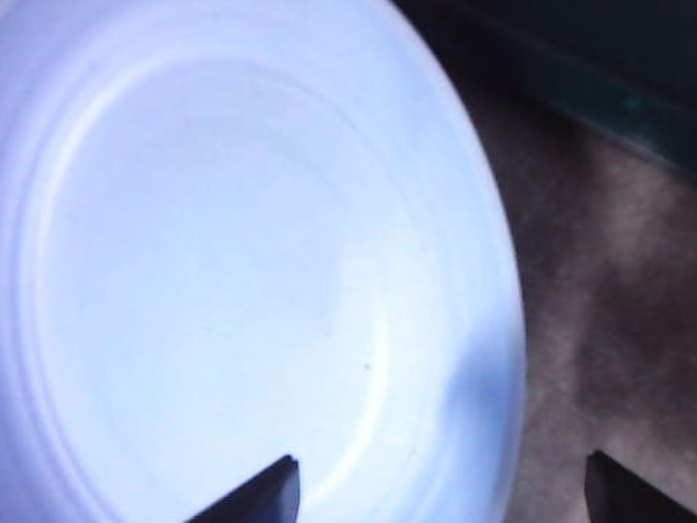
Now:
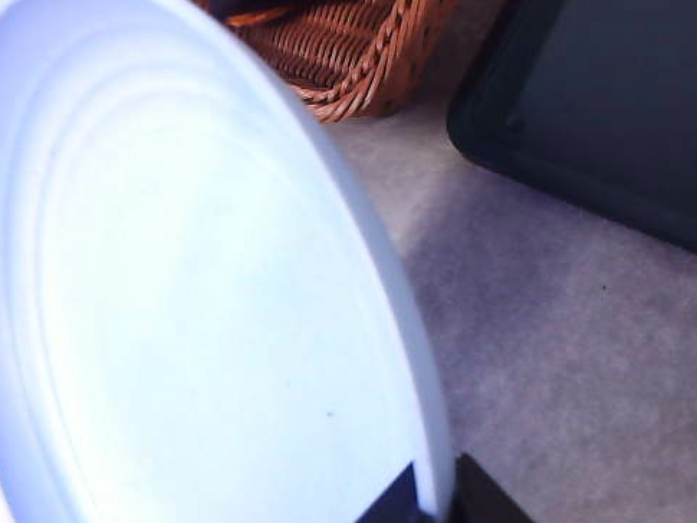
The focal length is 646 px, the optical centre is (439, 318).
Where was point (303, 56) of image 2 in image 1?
out of view
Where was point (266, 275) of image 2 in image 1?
out of view
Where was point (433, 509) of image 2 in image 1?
moved
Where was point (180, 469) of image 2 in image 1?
out of view
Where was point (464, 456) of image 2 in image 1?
on the gripper
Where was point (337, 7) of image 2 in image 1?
out of view
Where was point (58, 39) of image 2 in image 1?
out of view
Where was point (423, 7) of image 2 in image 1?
out of view
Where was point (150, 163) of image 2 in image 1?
out of view
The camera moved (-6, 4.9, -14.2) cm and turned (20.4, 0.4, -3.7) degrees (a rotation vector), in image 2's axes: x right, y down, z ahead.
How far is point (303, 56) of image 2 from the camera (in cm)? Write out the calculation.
In image 1: out of view, so can't triangulate
Depth: about 38.5 cm
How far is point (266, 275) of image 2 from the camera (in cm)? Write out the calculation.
In image 1: out of view, so can't triangulate
Depth: about 13.8 cm
